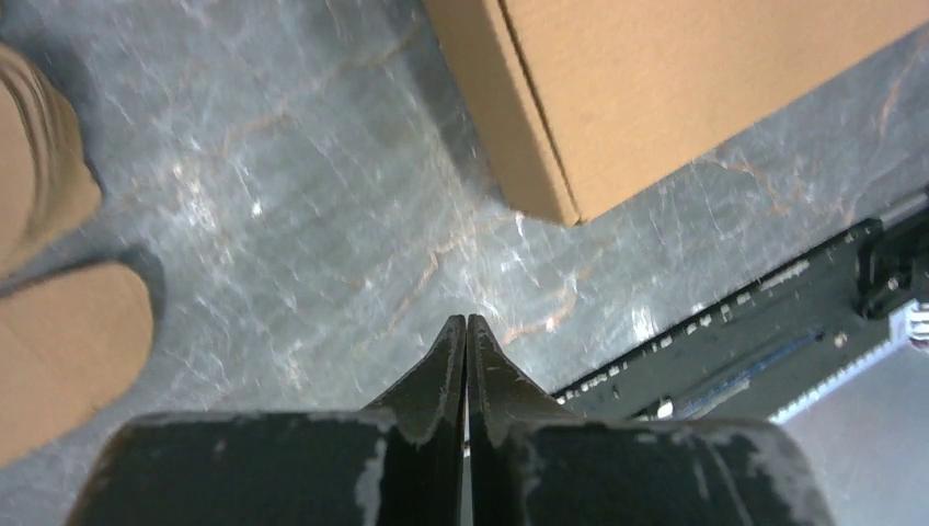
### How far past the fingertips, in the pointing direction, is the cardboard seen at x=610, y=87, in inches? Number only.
3.0

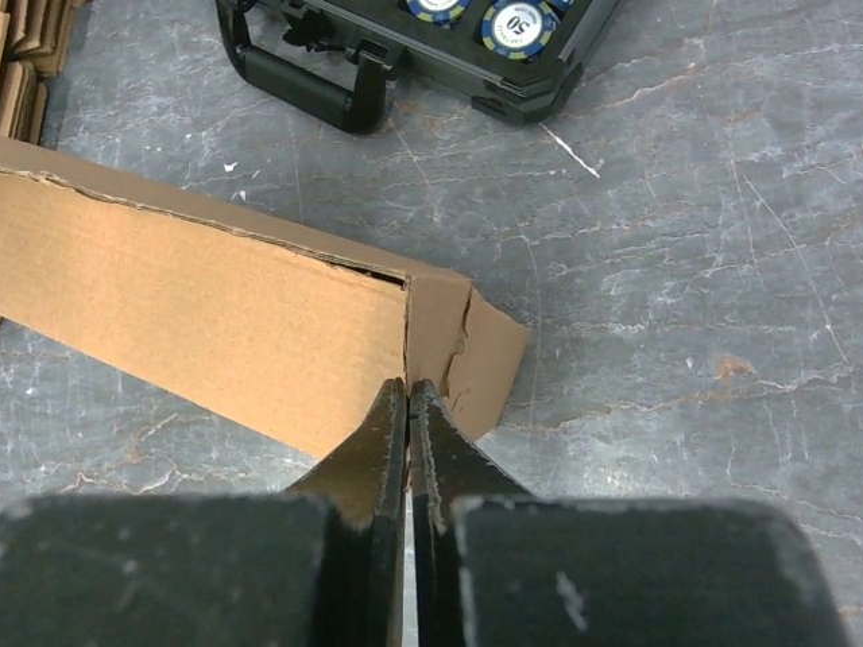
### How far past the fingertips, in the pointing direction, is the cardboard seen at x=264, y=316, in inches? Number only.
1.3

